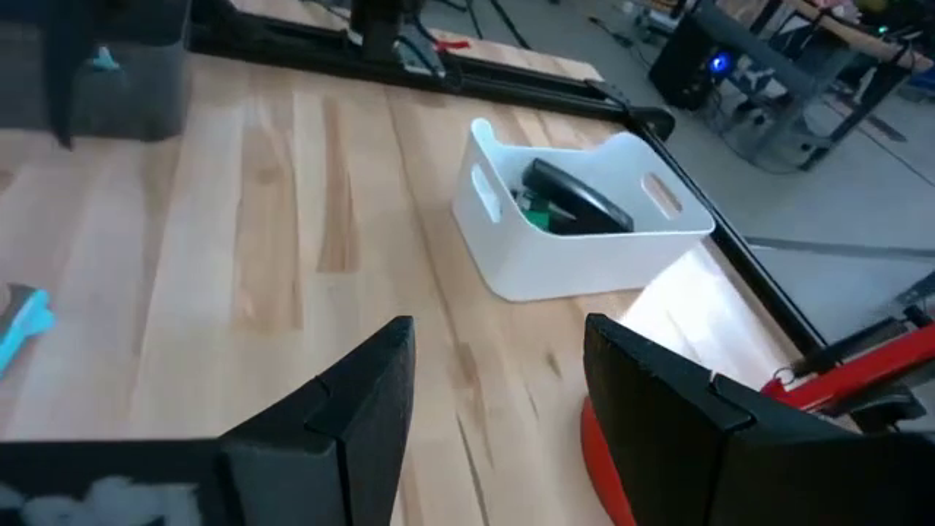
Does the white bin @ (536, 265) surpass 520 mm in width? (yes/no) No
